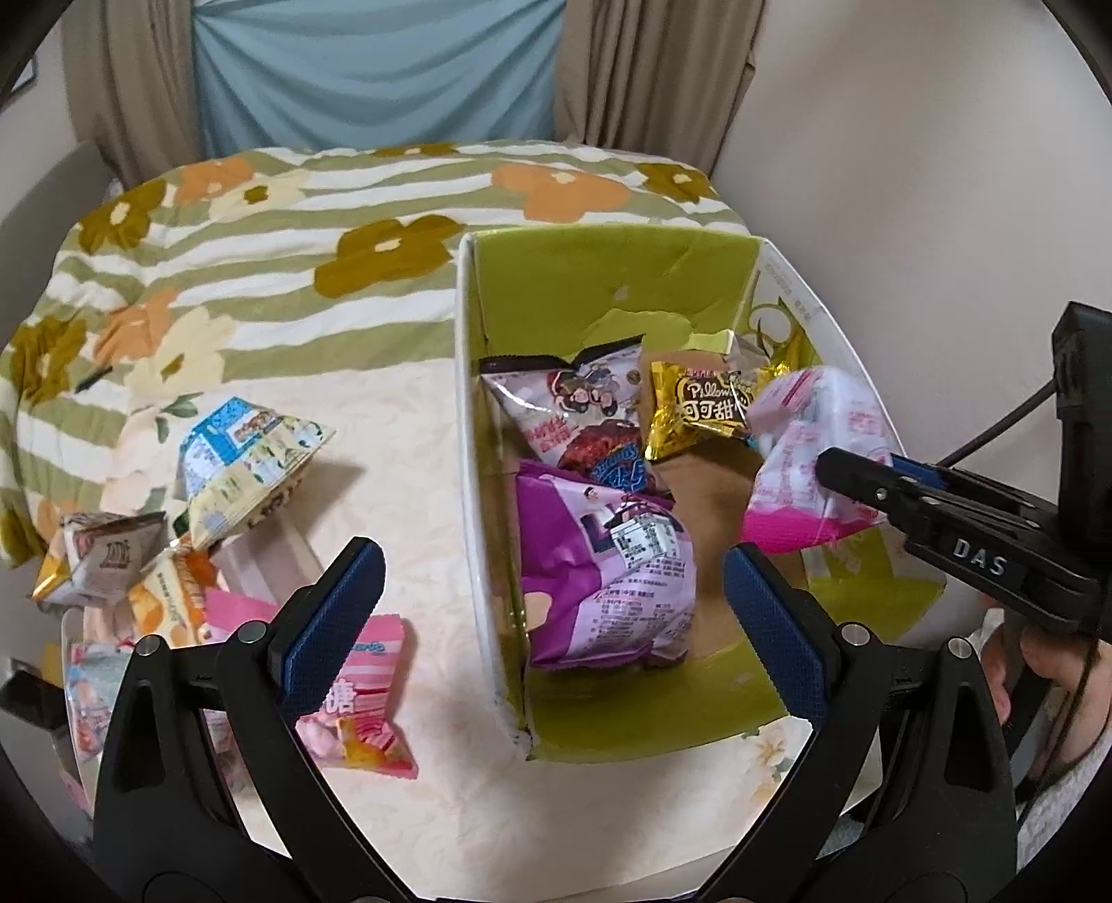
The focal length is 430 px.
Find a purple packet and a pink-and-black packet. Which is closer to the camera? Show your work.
Purple packet: pixel (611, 576), depth ~ 18.9 cm
Pink-and-black packet: pixel (570, 409), depth ~ 25.0 cm
Comparison: 18.9 < 25.0
Closer to the camera: purple packet
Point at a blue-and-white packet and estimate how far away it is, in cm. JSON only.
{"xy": [244, 465], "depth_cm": 20.7}
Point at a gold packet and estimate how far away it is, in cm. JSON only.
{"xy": [702, 409], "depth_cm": 29.5}
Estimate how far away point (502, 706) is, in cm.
12.6
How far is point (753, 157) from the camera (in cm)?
98.3
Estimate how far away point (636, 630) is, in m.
0.180
